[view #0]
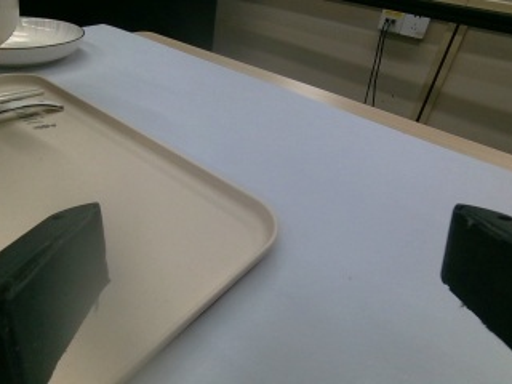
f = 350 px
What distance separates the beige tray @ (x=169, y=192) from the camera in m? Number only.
0.262

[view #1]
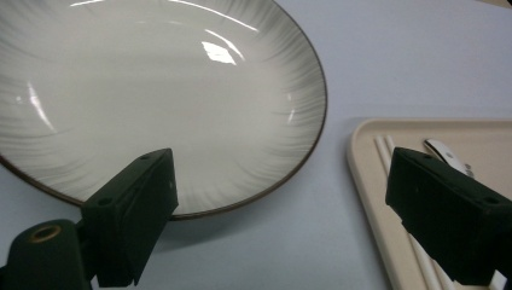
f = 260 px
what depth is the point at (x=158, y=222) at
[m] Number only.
0.081

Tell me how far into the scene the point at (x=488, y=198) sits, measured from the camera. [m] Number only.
0.064

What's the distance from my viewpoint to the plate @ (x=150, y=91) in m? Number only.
0.154

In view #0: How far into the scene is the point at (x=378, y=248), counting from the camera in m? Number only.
0.245

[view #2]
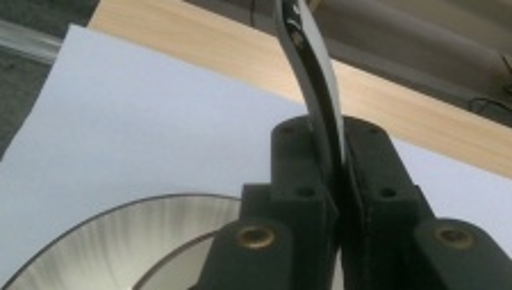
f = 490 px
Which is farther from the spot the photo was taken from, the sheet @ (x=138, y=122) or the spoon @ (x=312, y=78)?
sheet

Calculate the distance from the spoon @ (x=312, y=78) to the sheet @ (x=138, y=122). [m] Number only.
0.199

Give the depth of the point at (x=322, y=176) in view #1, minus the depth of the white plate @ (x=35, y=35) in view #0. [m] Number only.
-0.336

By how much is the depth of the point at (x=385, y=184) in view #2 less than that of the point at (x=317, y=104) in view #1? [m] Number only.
0.079

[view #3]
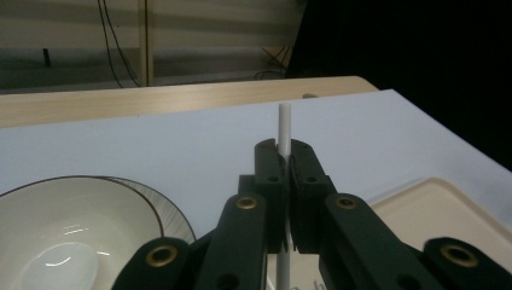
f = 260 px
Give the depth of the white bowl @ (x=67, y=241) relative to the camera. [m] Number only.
0.194

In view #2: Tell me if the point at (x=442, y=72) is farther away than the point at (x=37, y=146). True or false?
true

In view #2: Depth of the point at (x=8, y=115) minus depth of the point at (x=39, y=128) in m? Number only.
0.803

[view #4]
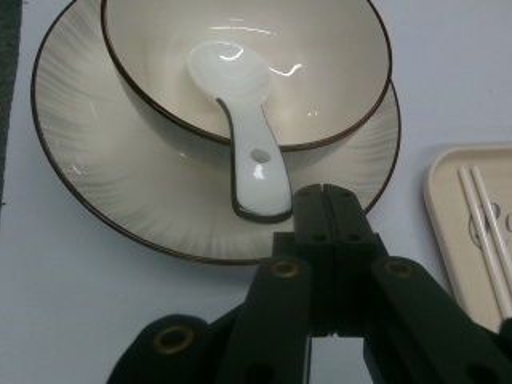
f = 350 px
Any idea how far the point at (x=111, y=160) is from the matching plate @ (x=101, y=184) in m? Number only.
0.017

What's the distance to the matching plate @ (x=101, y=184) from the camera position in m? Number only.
0.159

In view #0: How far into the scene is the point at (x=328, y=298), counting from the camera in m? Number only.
0.205

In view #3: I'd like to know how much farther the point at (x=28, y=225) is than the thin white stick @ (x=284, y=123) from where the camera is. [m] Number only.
0.063

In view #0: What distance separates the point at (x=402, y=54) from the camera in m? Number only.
1.364

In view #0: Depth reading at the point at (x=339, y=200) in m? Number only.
0.284

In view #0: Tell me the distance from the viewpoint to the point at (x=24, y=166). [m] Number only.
0.266

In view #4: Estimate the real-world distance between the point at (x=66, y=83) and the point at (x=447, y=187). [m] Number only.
0.218

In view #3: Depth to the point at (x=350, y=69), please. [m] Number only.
1.403

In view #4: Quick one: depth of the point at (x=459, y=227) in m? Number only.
0.198

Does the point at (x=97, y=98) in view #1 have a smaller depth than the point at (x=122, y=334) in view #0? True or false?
true

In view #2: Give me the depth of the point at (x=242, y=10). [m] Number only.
1.553

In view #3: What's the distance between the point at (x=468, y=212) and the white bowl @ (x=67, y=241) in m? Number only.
0.484

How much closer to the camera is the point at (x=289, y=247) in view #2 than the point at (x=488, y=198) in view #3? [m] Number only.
0.348

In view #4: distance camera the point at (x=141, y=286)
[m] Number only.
0.161

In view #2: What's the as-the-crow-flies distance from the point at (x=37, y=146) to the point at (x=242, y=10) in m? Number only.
1.381

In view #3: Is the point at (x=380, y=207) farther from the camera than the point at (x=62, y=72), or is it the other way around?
point at (x=62, y=72)

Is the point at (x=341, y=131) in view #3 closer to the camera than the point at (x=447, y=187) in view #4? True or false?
false

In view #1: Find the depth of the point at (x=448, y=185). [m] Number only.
0.070

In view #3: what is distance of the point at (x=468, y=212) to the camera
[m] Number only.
0.374

